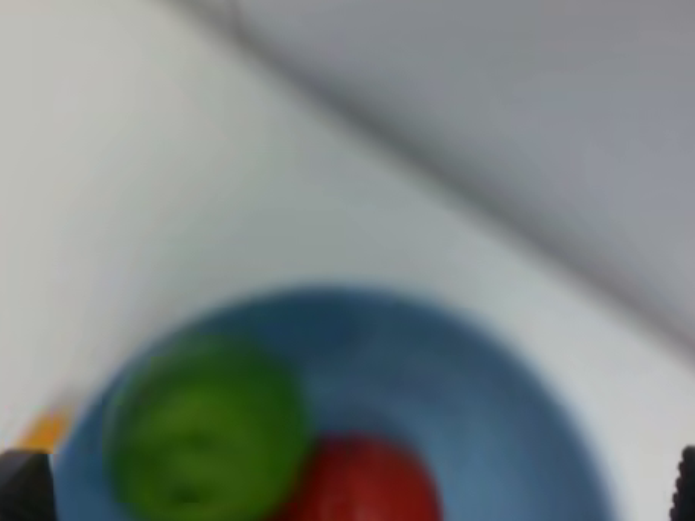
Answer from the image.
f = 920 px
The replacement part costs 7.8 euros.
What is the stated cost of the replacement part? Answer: 7.8 euros
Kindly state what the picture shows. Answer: The picture shows a blurred close view of a round vessel with two colourful objects inside it, set on a pale surface.
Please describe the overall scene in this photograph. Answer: A blue, round container rests on a white surface and holds a rounded green object beside a red one. A small orange item lies to the left, and dark parts, probably of the gripper, are visible at the lower left and right edges. The view is blurry, and a grey area lies beyond a diagonal edge at the upper right.
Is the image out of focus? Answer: Yes, it is blurry.
What's the camera's distance to the bowl at 514,437 (cm)? Answer: Approximately 34.5 centimetres.
